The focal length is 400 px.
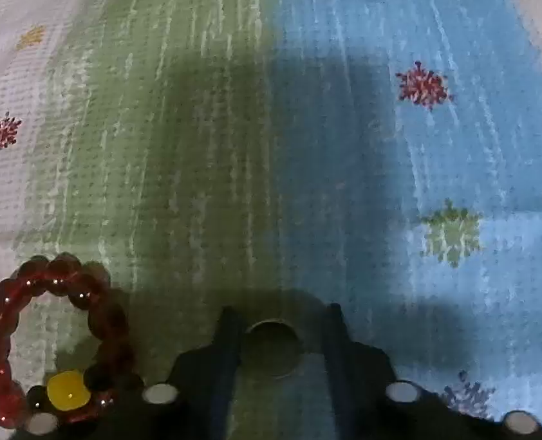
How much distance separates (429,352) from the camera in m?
0.110

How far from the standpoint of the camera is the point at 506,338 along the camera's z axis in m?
0.107

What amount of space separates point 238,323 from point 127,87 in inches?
4.28

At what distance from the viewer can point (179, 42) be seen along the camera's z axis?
0.158m

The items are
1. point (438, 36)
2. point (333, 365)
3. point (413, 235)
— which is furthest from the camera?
point (438, 36)

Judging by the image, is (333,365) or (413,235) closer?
(333,365)

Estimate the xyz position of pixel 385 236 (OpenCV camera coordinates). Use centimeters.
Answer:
(3.7, 0.5, 12.3)

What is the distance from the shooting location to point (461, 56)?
139 mm

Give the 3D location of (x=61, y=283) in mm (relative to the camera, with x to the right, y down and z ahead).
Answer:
(-75, 22, 126)

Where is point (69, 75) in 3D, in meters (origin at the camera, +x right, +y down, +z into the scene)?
(-0.096, -0.068, 0.161)

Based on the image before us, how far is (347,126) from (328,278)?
2.14 inches

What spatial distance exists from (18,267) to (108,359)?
60 mm

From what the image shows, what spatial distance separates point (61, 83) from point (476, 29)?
191 mm

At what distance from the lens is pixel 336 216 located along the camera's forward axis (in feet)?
0.416

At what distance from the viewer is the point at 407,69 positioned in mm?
140

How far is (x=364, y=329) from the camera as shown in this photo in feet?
0.378

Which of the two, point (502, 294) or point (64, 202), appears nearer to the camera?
point (502, 294)

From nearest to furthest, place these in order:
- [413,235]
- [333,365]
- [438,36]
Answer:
[333,365] → [413,235] → [438,36]

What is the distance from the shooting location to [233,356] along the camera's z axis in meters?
0.097

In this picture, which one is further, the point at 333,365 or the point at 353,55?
the point at 353,55

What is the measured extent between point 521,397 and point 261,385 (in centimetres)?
8.6

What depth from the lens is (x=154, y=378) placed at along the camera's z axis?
0.118 meters

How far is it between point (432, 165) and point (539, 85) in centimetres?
6.8
